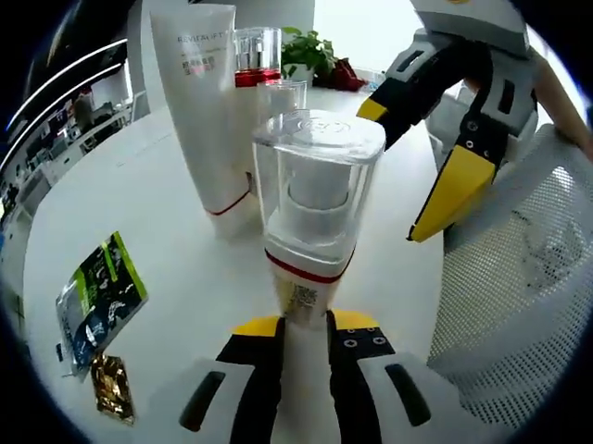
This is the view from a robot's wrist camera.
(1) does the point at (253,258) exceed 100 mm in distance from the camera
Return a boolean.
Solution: True
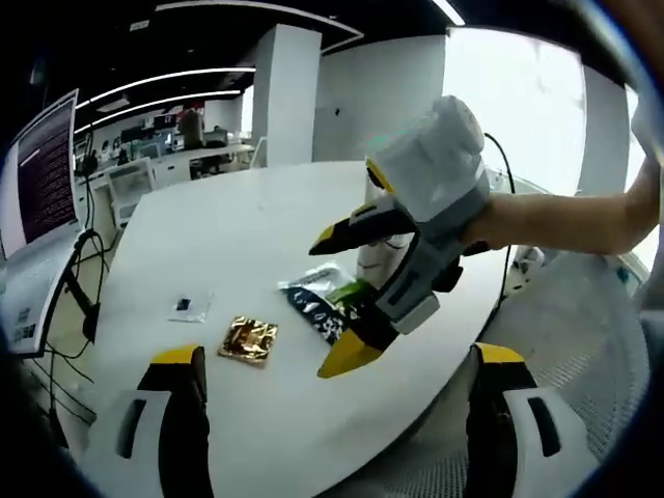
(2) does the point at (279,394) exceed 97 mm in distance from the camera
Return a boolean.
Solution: True
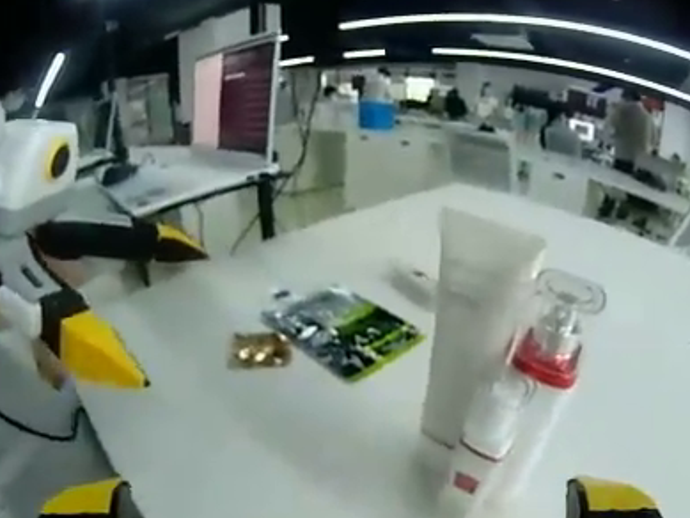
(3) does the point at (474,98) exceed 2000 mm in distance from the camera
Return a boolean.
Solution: True
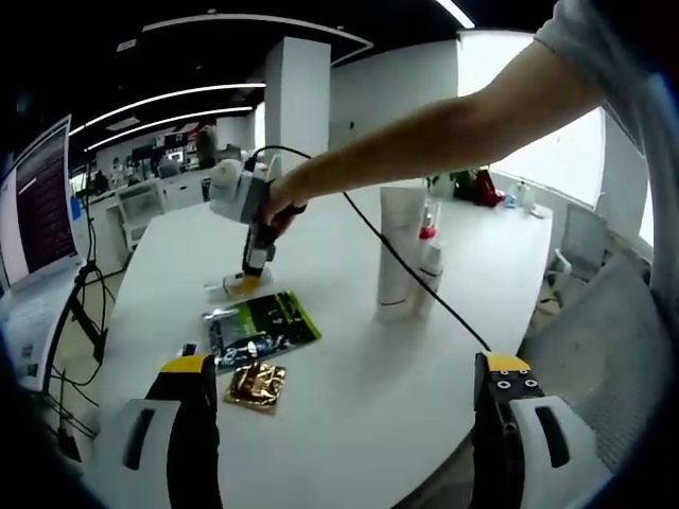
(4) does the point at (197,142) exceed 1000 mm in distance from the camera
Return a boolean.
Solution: True
